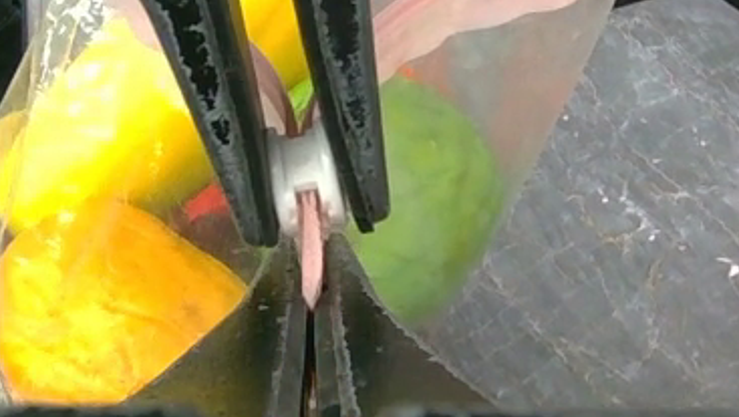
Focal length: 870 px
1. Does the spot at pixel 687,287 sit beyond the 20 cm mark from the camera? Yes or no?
Yes
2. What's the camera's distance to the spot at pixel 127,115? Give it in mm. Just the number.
231
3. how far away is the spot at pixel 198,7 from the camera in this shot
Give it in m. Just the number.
0.094
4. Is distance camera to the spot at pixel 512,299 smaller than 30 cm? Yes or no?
No
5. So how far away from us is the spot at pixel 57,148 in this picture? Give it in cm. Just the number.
23.1
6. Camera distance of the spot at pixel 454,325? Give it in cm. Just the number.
43.0
